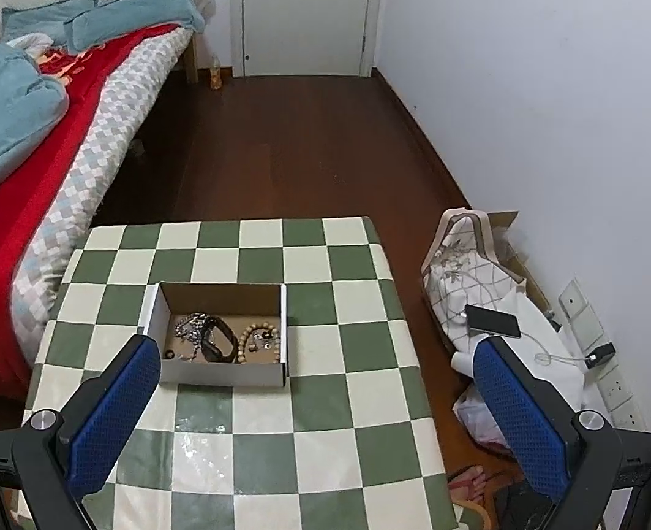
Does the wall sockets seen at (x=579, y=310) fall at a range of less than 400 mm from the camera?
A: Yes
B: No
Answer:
B
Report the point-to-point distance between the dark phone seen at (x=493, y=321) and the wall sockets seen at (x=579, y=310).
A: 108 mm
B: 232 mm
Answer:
B
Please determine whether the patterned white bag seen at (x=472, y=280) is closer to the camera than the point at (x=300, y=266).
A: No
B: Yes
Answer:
A
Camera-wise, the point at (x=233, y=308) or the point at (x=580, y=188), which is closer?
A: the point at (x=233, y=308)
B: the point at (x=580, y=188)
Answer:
A
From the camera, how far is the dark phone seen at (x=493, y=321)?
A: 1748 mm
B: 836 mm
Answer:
B
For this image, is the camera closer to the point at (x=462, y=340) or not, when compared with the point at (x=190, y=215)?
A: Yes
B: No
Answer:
A
